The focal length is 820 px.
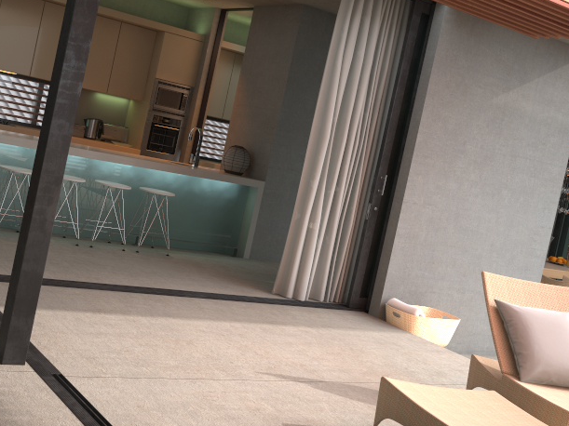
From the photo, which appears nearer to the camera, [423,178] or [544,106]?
[423,178]

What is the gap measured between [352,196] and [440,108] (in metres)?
1.15

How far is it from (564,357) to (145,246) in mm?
4677

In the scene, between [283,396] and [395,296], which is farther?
[395,296]

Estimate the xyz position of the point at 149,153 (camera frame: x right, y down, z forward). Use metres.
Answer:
(-1.77, -0.78, 10.69)

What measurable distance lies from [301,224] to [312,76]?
2.57 metres

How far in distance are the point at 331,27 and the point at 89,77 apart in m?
3.14

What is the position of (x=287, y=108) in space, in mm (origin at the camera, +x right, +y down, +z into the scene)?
(30, -1190, 9322)

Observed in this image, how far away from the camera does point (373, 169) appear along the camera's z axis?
7.83 meters

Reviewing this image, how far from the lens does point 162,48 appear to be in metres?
10.5

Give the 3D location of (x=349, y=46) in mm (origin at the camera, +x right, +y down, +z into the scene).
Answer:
(587, -1504, 7436)

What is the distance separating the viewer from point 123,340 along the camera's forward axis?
501 centimetres

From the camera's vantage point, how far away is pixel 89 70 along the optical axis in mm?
10206

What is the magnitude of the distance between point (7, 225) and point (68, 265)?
1454 mm

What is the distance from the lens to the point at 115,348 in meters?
4.82

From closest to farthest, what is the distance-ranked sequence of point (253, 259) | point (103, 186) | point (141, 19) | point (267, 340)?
1. point (267, 340)
2. point (103, 186)
3. point (253, 259)
4. point (141, 19)

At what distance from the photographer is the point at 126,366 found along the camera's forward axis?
4540mm

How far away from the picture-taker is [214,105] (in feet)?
37.3

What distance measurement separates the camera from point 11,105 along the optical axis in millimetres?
10246

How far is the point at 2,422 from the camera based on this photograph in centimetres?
334

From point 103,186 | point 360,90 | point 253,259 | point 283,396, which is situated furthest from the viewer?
point 253,259

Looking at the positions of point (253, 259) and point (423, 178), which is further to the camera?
point (253, 259)

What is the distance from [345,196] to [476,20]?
80.3 inches
